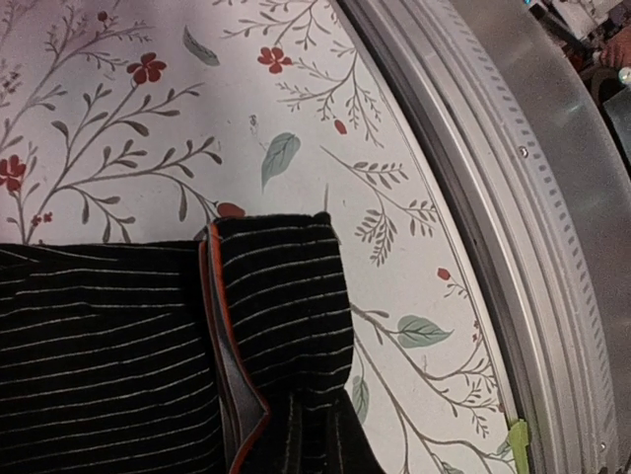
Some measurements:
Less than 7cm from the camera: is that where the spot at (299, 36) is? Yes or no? no
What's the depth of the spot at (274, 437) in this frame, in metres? 0.066m
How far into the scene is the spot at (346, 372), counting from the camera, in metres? 0.087m
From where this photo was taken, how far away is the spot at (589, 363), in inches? 7.7in
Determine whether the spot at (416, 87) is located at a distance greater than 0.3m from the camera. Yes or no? no
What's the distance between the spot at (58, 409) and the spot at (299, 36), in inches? 7.8in
